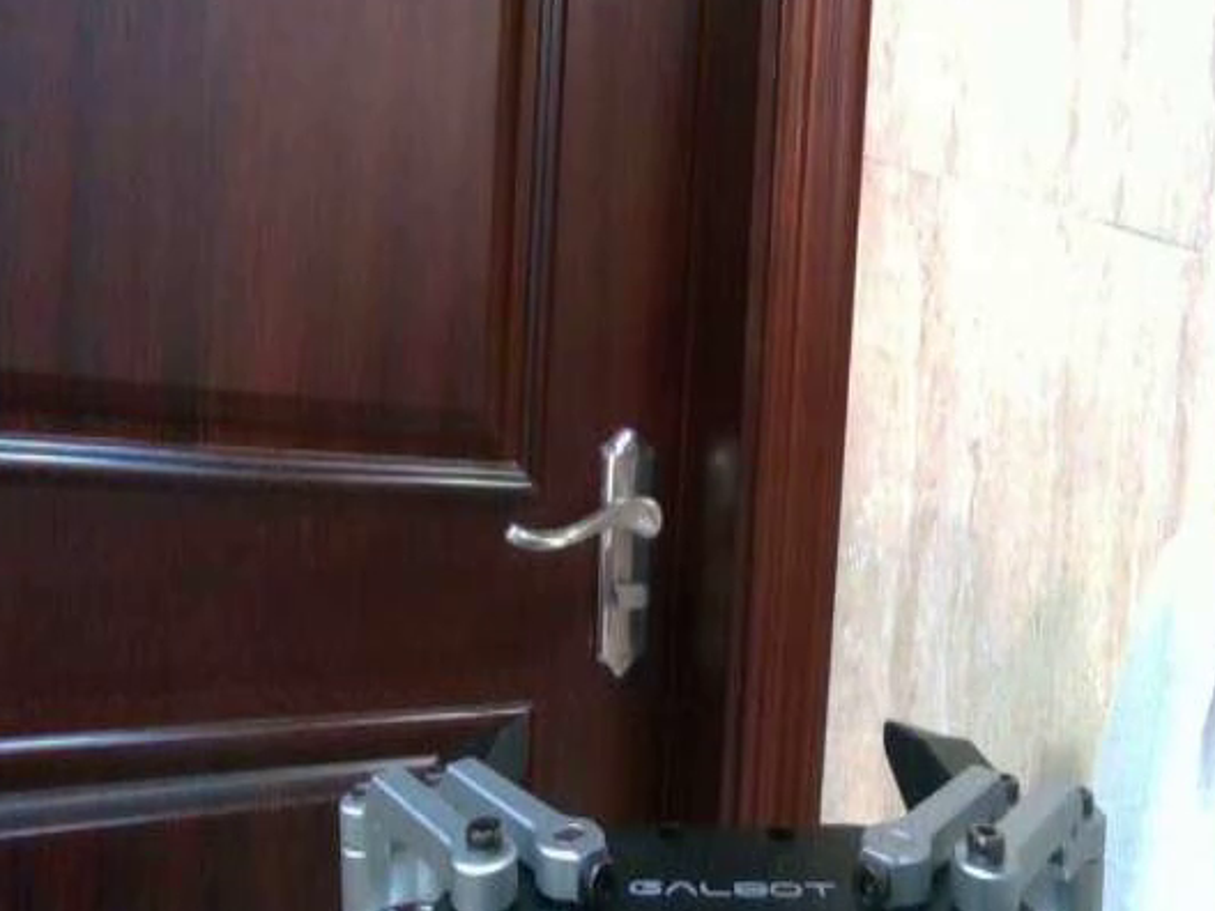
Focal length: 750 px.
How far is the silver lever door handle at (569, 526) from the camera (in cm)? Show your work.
Actual span ≈ 11.6 cm
Opposite edges: (506, 535), (662, 515)
Span in the image = sqrt((662 - 506)^2 + (535 - 515)^2) = 157 px
Distance = focal length * actual span / span in the image = 750 * 11.6 / 157 = 55.4 cm
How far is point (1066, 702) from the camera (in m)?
0.679
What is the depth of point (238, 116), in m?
0.485
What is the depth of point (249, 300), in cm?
49.3
